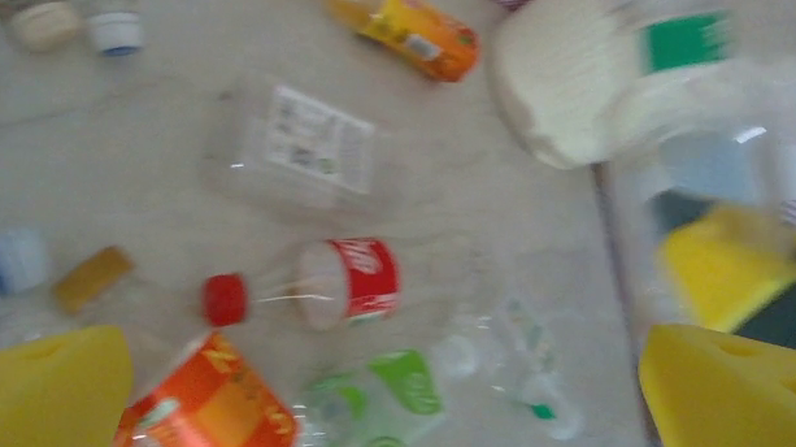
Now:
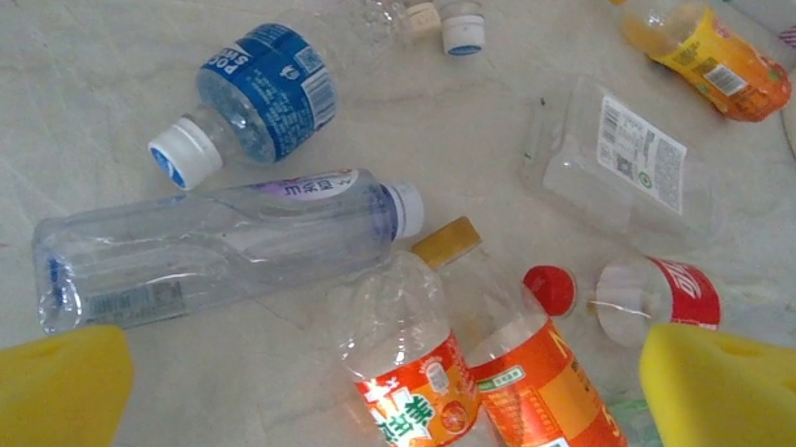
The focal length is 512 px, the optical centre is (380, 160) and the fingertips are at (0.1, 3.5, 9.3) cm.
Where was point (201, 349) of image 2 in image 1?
out of view
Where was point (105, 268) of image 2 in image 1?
out of view
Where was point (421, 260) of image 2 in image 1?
[52, 308]
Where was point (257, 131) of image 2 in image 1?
out of view
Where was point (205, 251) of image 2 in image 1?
out of view
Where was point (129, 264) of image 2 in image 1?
out of view
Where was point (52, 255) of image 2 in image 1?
out of view
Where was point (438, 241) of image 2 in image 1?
[73, 282]
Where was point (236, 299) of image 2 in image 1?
out of view
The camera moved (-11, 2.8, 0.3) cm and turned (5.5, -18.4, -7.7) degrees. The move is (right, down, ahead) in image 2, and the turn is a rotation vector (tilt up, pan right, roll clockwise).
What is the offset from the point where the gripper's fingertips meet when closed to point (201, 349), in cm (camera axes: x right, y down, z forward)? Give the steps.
In image 1: out of view, so can't triangulate
Depth ≈ 25.2 cm
Right of the camera = (x - centre x) * depth / focal length = (201 - 380) * 25.2 / 512 = -8.8 cm
Down from the camera = (y - centre y) * depth / focal length = (349 - 160) * 25.2 / 512 = 9.3 cm
Offset = (right, down, depth) - fingertips = (-8.8, 9.3, 25.2) - (0.1, 3.5, 9.3) = (-8.9, 5.8, 15.9) cm
If I closed now, would that point be between the fingertips? no
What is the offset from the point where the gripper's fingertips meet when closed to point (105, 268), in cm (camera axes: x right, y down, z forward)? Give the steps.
In image 1: out of view, so can't triangulate
Depth ≈ 20.3 cm
Right of the camera = (x - centre x) * depth / focal length = (105 - 380) * 20.3 / 512 = -10.9 cm
Down from the camera = (y - centre y) * depth / focal length = (268 - 160) * 20.3 / 512 = 4.3 cm
Offset = (right, down, depth) - fingertips = (-10.9, 4.3, 20.3) - (0.1, 3.5, 9.3) = (-11.0, 0.8, 11.0) cm
If I closed now, would that point be between the fingertips? no
